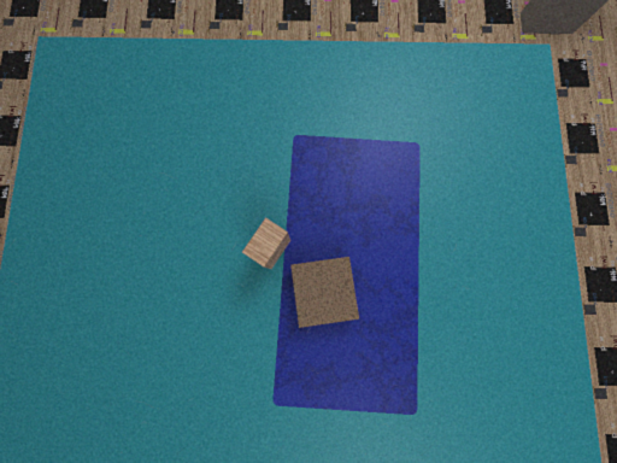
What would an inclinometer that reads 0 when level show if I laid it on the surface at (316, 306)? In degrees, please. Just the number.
0
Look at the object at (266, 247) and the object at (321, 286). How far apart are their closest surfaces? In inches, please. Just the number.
1.1
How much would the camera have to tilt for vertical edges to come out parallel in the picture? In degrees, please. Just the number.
81
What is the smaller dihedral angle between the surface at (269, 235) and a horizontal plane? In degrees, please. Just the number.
0
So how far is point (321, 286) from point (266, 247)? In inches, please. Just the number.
4.5
